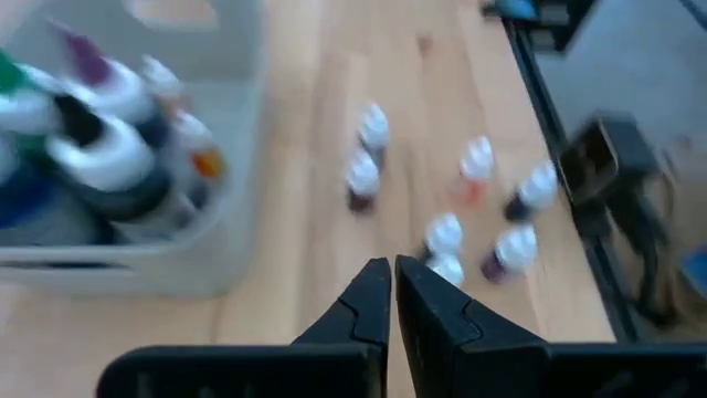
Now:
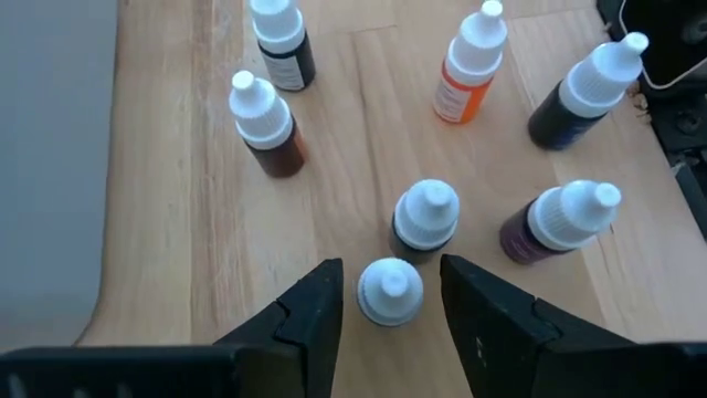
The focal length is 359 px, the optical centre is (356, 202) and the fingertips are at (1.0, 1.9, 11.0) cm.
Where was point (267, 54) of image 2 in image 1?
[365, 148]
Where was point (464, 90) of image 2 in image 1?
[468, 183]
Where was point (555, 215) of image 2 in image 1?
[508, 245]
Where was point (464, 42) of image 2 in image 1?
[469, 156]
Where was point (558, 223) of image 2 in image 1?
[509, 250]
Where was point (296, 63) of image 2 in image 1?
[378, 157]
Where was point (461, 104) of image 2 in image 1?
[466, 193]
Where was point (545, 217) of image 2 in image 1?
[503, 247]
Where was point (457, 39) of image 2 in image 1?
[465, 154]
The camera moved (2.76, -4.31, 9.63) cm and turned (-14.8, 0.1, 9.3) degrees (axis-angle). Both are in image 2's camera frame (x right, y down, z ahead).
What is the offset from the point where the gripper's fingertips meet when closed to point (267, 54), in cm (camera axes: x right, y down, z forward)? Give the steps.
Same point in image 1: (365, 148)
Lens distortion: small
With the camera's turn undone = (365, 148) rotated by (14.8, -0.1, -9.3) degrees = (348, 47)
Shift in x = 348 - 267 = 81 px
Pixels from centre = 348 - 356 = -8 px
Depth = (focal length * move right - pixels from centre * move ahead) / shift = (359 * 2.76 - (-8) * 9.63) / 81 = (990.84 - (-77.04)) / 81 = 1067.88 / 81 = 13.2 cm
Right of the camera = (x - centre x) * depth / focal length = (267 - 356) * 13.2 / 359 = -3.3 cm
Down from the camera = (y - centre y) * depth / focal length = (54 - 202) * 13.2 / 359 = -5.4 cm
From the fingertips = (right, down, depth) - fingertips = (-3.3, -5.4, 13.2) - (1.0, 1.9, 11.0) = (-4.3, -7.3, 2.2) cm
If I closed now, would that point be between the fingertips? no
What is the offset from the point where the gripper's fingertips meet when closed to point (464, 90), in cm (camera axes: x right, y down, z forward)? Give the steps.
Same point in image 1: (468, 183)
Lens distortion: small
With the camera's turn undone = (468, 183) rotated by (14.8, -0.1, -9.3) degrees = (461, 68)
Shift in y = 68 - 90 = -22 px
Pixels from centre = 68 - 202 = -134 px
Depth = (focal length * move down - pixels from centre * move ahead) / shift = (359 * (-4.31) - (-134) * 9.63) / (-22) = (-1547.29 - (-1290.42)) / (-22) = -256.87 / (-22) = 11.7 cm
Right of the camera = (x - centre x) * depth / focal length = (464 - 356) * 11.7 / 359 = 3.5 cm
Down from the camera = (y - centre y) * depth / focal length = (90 - 202) * 11.7 / 359 = -3.7 cm
From the fingertips = (right, down, depth) - fingertips = (3.5, -3.7, 11.7) - (1.0, 1.9, 11.0) = (2.5, -5.6, 0.7) cm
If I closed now, would that point be between the fingertips? no
